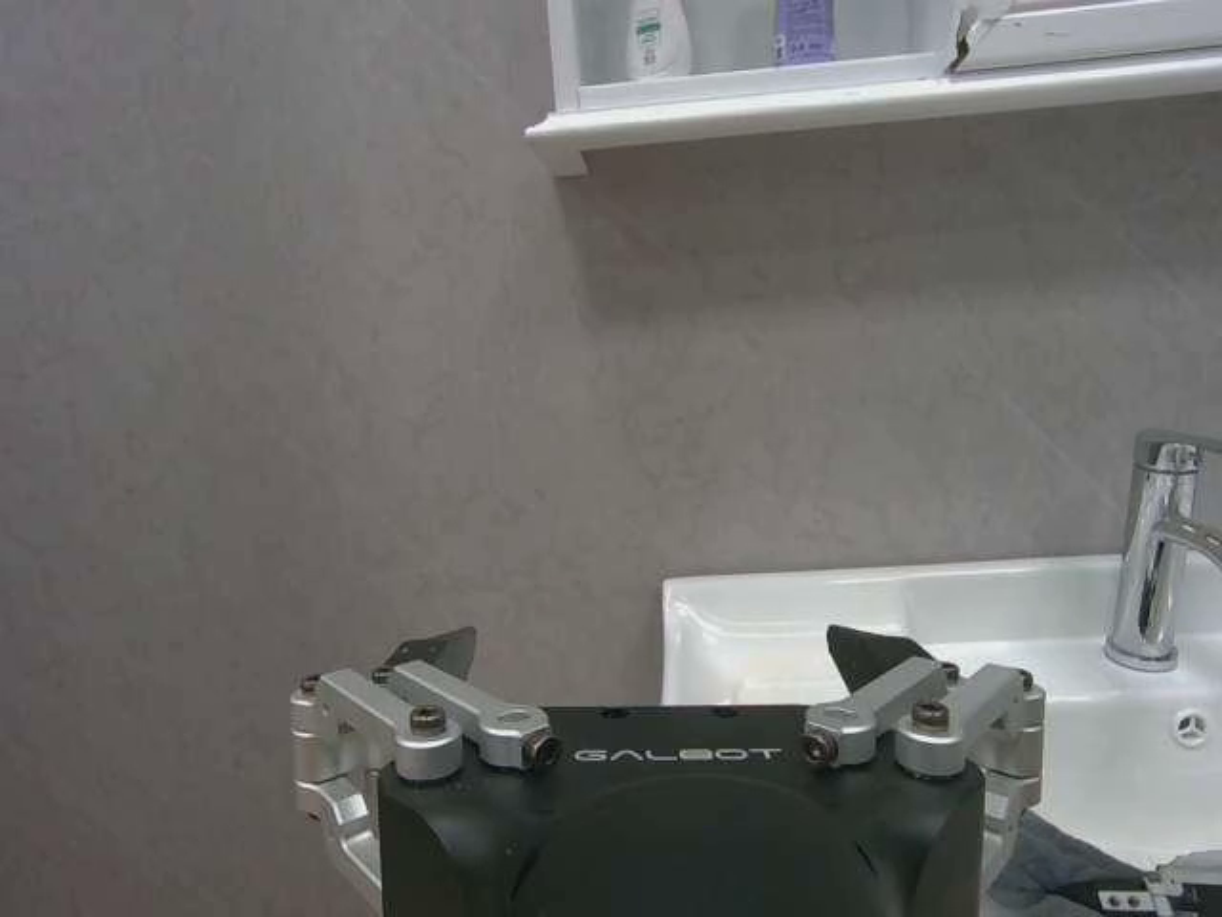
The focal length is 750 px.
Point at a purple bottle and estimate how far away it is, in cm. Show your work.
Pixel: (806, 29)
Edges: (776, 33), (833, 33)
Size in pixels = 833 - 776 = 57 px
Actual size ≈ 4.1 cm
Distance = focal length · actual size / size in pixels = 750 · 4.1 / 57 = 53.9 cm
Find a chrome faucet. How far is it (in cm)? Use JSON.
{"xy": [1161, 558], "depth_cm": 58.6}
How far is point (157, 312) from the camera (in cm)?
68.9
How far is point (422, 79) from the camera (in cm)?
63.3
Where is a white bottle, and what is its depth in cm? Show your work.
Pixel: (657, 37)
Edges: (629, 40), (690, 40)
Size in pixels = 690 - 629 = 61 px
Actual size ≈ 4.4 cm
Distance = focal length · actual size / size in pixels = 750 · 4.4 / 61 = 54.1 cm
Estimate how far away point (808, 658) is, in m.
0.65
